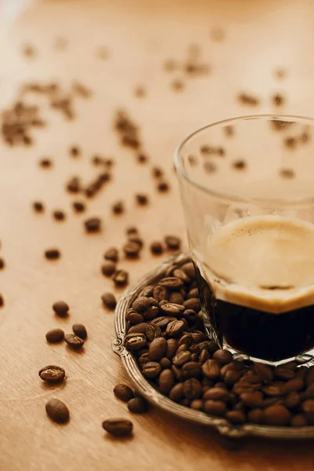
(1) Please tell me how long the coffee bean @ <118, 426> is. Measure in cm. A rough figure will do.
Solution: 1
